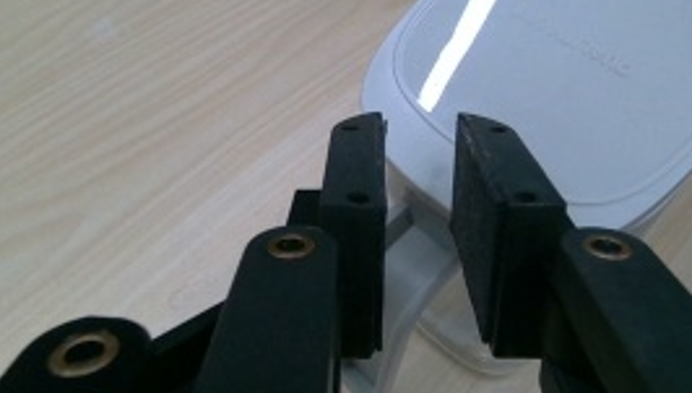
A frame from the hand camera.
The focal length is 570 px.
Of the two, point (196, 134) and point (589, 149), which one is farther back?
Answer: point (196, 134)
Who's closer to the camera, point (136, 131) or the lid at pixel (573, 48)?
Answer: lid at pixel (573, 48)
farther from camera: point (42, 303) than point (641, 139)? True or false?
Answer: true
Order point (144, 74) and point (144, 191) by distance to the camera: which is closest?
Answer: point (144, 191)
